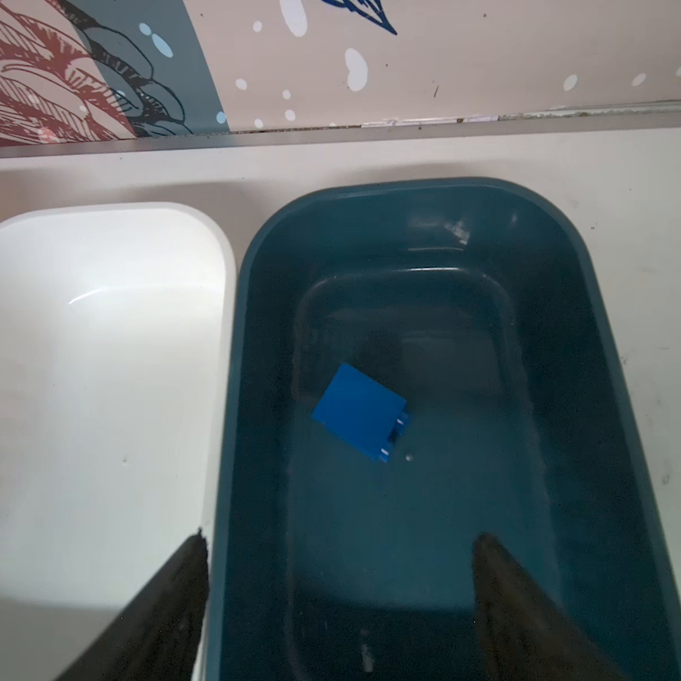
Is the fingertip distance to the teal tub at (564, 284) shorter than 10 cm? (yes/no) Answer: no
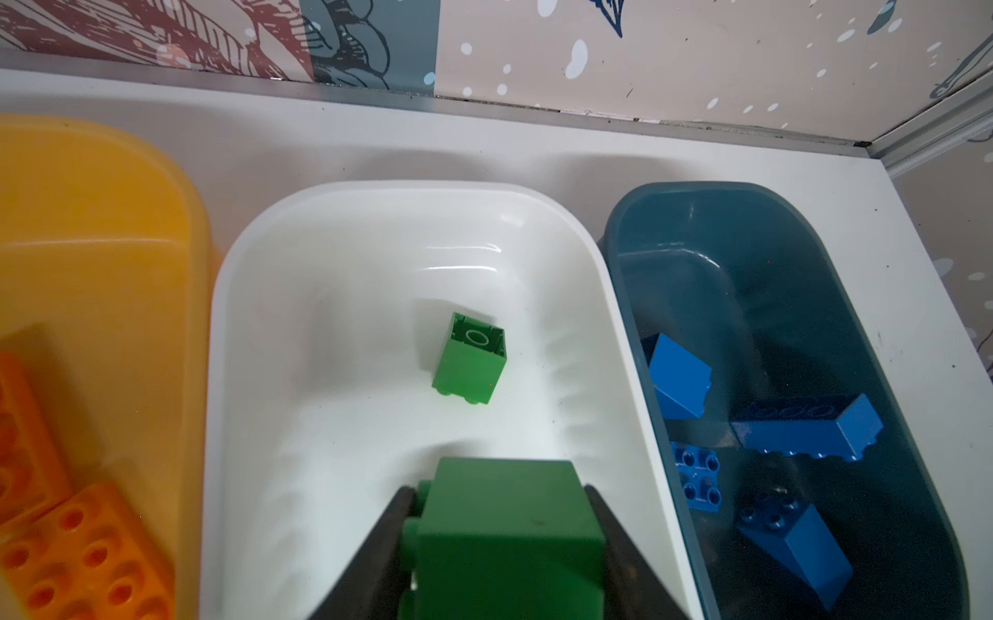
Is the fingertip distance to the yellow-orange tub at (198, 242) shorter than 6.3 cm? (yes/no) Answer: no
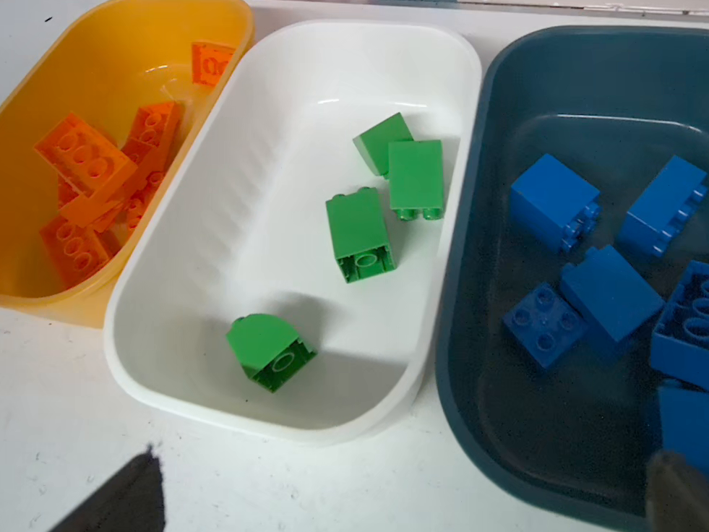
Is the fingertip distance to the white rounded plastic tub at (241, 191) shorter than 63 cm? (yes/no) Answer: yes
